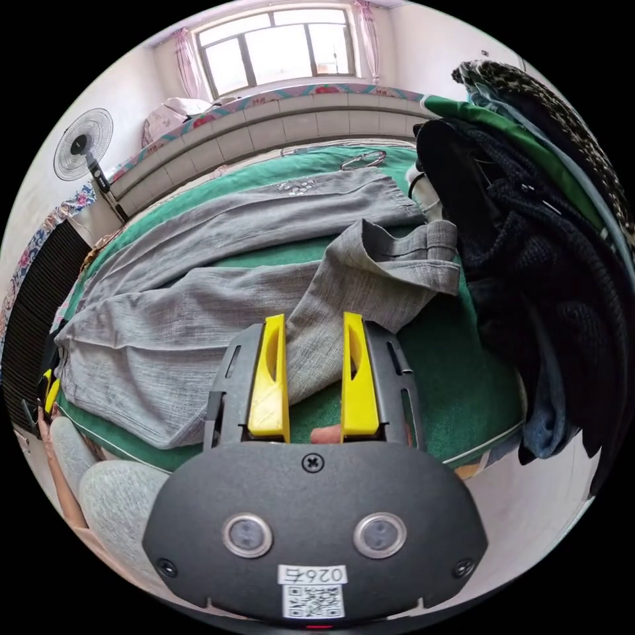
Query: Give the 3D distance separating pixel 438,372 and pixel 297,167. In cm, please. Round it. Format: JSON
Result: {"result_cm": 60}
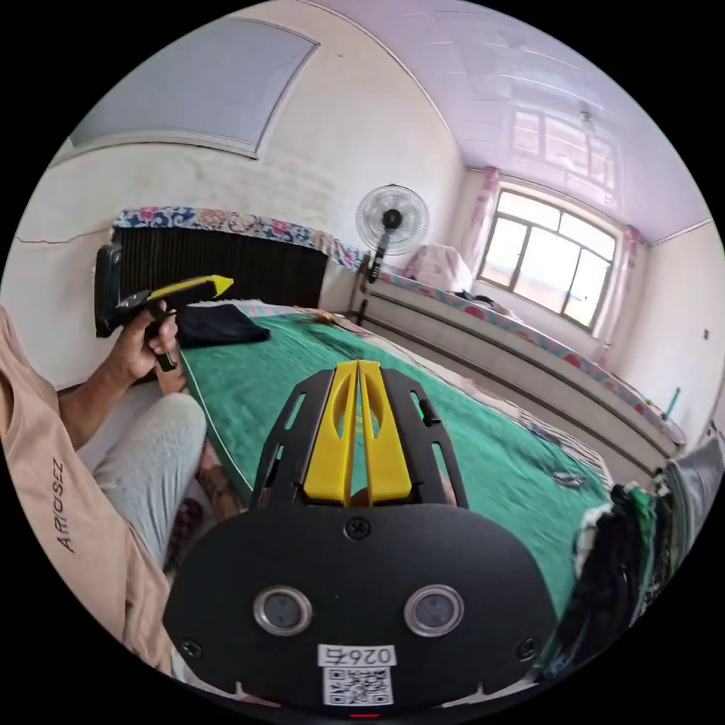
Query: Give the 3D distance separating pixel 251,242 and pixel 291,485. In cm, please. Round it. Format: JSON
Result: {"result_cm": 144}
